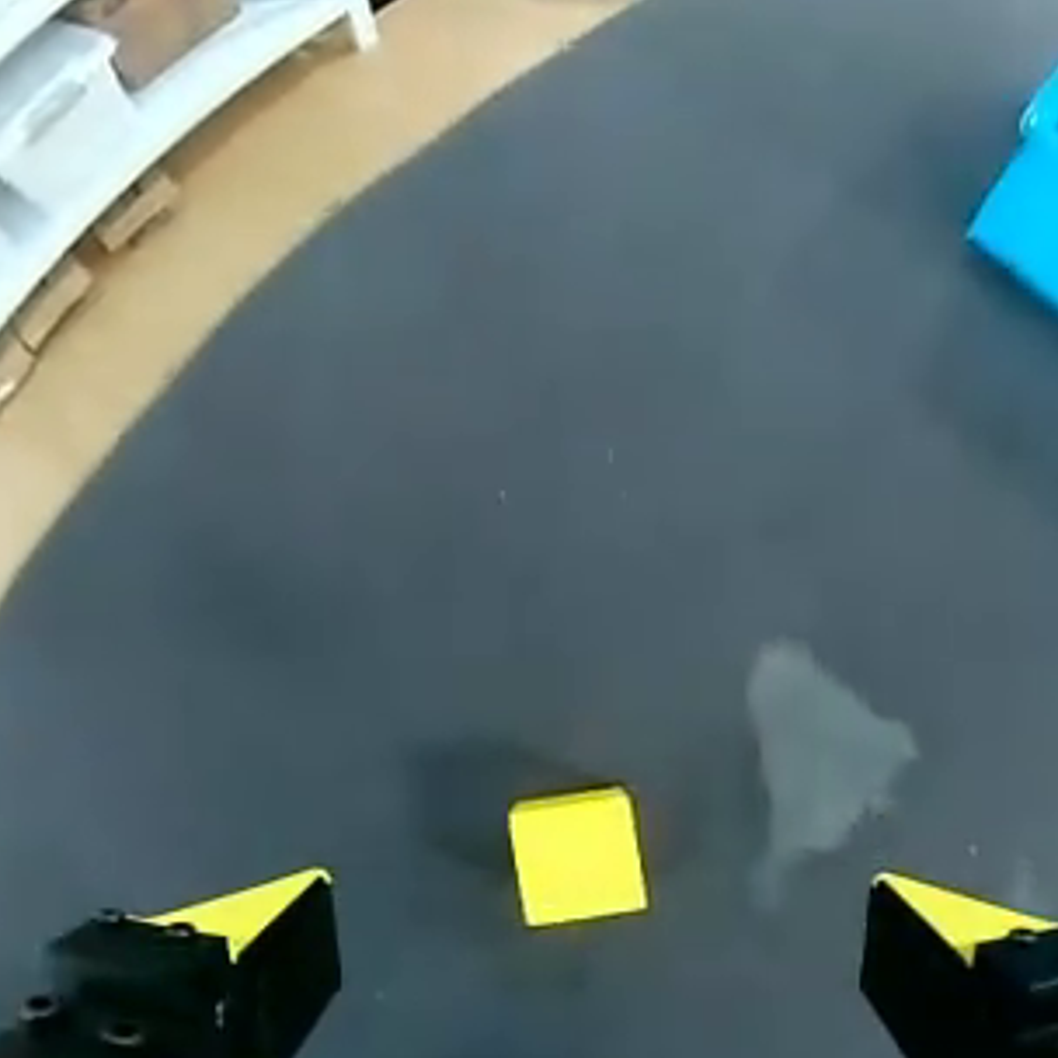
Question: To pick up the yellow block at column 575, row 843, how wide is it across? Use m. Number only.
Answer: 0.030

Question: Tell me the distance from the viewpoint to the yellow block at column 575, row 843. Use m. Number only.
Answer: 0.177

